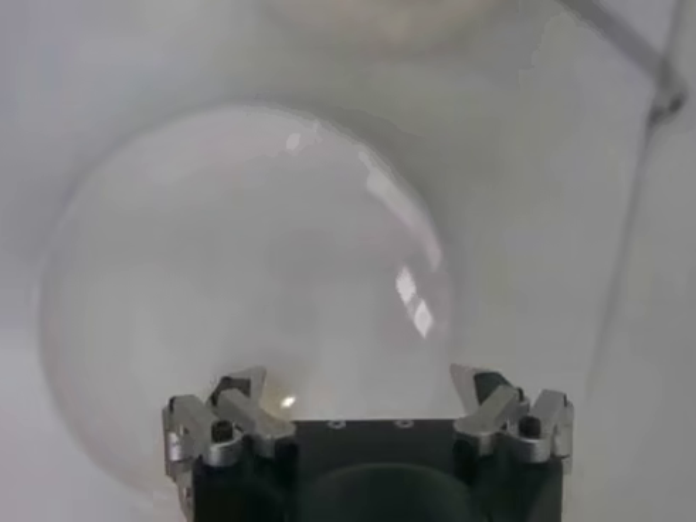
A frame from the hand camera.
Depth order question: does the point at (522, 53) come after the plate located at (236, 241) going away from the camera? Reply YES or NO.
Answer:
YES
Q: distance between the point at (356, 386) and the plate located at (236, 241)? Round it. Say it as you would aloud.
Answer:
Six inches
Who's closer to the camera, the point at (278, 185) or the point at (482, 57)?
Answer:
The point at (278, 185)
How long would a straight line from the point at (278, 185) to the point at (65, 274) be? Round it. Say it as you would aloud.
Answer:
Seven inches
Can you tell how far the point at (498, 342) is from the camera? Round it. Say it as you would aloud.
Answer:
Seventeen inches
Now determine: the point at (65, 274) or the point at (356, 386), which is farther from the camera?
Answer:
The point at (356, 386)
Quick check: how far is the point at (143, 482) from the point at (498, 342)? Round it. Say it as you would aloud.
Answer:
Twelve inches
Report the depth value at the point at (143, 482). Round it. Say it as you would aloud.
Answer:
Thirteen inches
